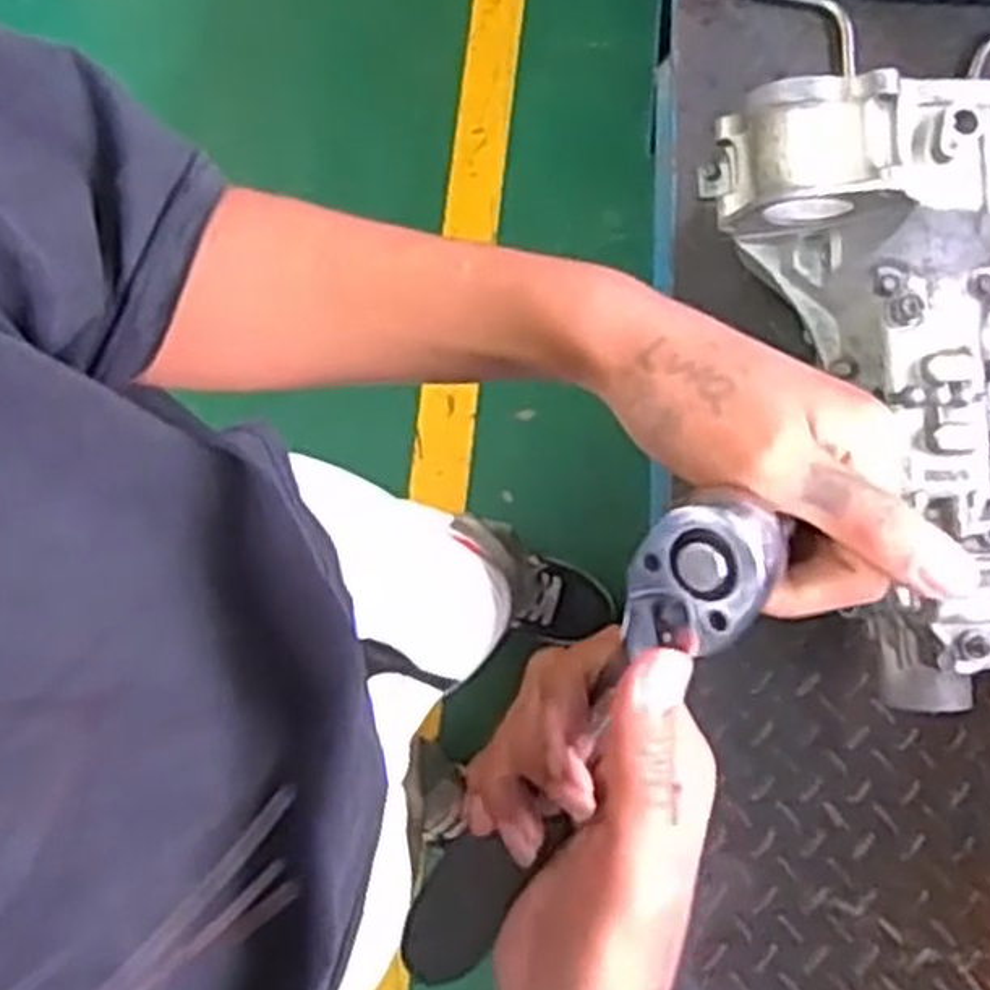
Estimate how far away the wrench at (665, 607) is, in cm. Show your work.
Edges: (750, 503), (427, 984)
Physical span parallel to the image plane ~ 19.6 cm
Apparent span = sqrt((750 - 427)**2 + (984 - 503)**2) = 579 px
Focal length ~ 1140 px
Depth = focal length * physical span / apparent span = 1140 * 19.6 / 579 = 38.6 cm
